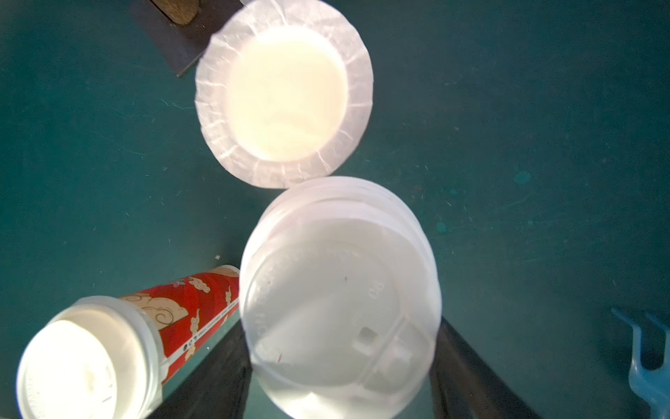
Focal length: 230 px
The depth of point (257, 64) is 0.167 metres.
Of point (599, 376) and point (322, 88), the more distant from the viewpoint is point (599, 376).
Comparing point (582, 277) with point (63, 153), the nearer to the camera is point (582, 277).
Measured point to point, point (415, 69) and point (479, 174) are 0.160 metres apart.
Measured from the camera, point (415, 69) is 0.327 metres away.
Point (479, 174) is at a depth of 0.311 metres.
Going straight from point (582, 277) to point (599, 376) covers 0.110 metres.
The Euclidean distance from point (63, 153) to point (257, 64) measures 0.428 metres.
